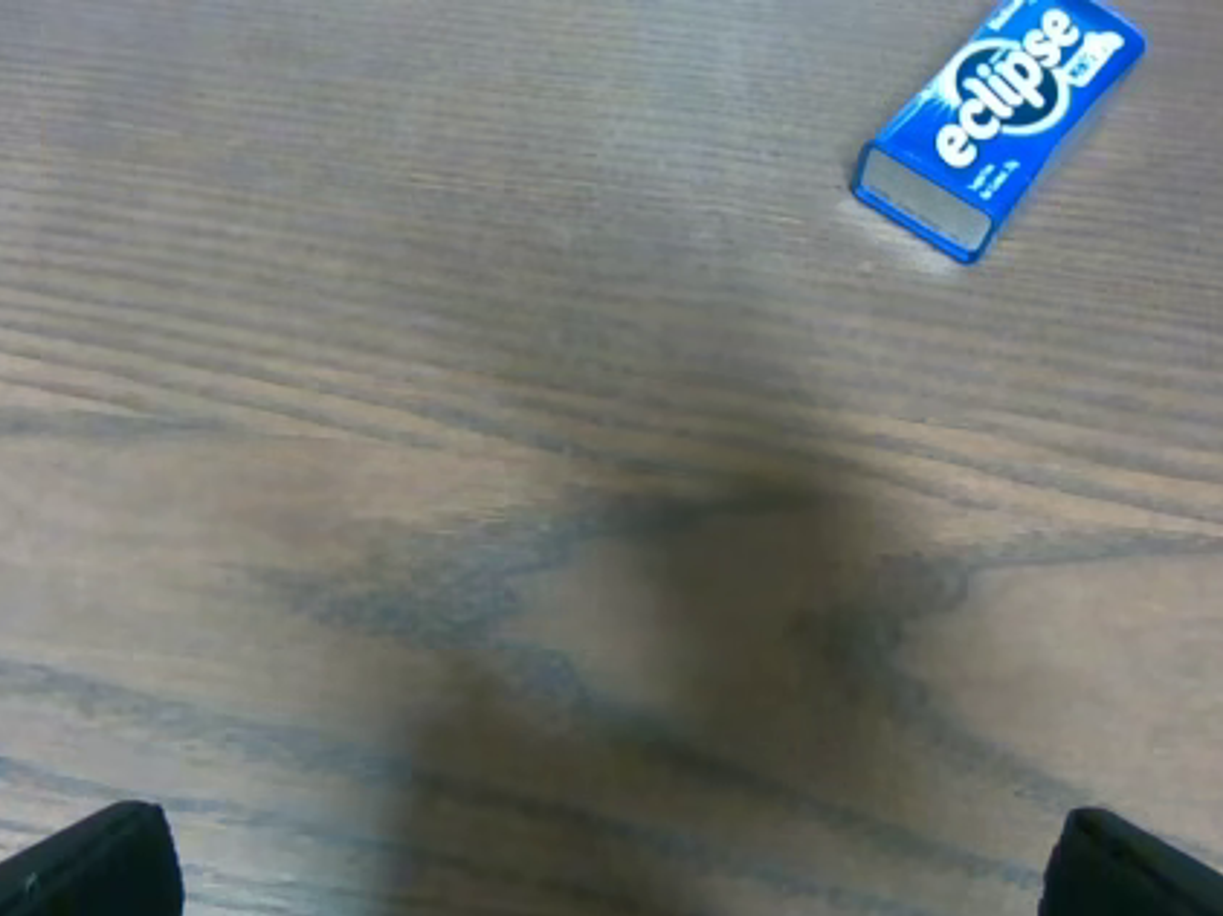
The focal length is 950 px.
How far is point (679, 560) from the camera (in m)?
0.212
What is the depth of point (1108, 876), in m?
0.082
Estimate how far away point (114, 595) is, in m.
0.209
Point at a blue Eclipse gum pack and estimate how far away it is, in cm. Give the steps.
Pixel: (949, 169)
Endpoints: (945, 71), (1049, 154)
Size in the image = √((1049 - 945)² + (154 - 71)²) = 133 px
Real size ≈ 3.4 cm
Distance from the camera = focal length × real size / size in the image = 950 × 3.4 / 133 = 24.3 cm
